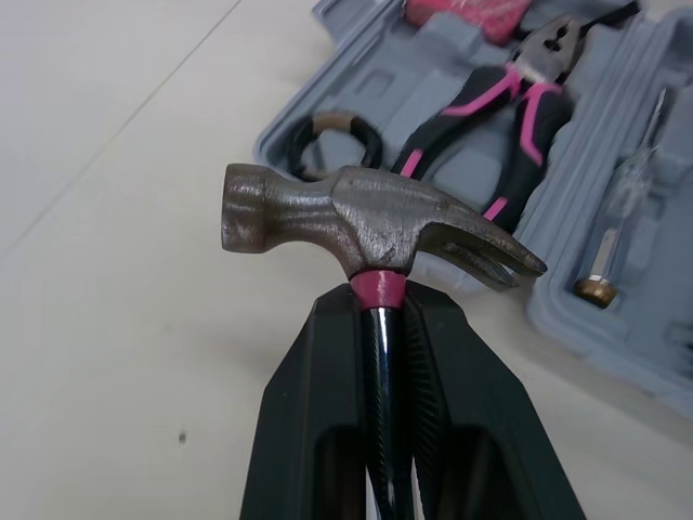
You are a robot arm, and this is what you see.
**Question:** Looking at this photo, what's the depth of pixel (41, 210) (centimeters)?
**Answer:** 22.5 cm

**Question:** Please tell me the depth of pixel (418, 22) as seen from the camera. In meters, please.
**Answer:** 0.243 m

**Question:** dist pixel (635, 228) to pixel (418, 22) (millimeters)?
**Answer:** 161 mm

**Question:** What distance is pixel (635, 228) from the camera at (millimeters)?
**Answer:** 172 mm

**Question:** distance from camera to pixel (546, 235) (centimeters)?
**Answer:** 16.7 cm

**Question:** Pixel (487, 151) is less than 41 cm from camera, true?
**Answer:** Yes

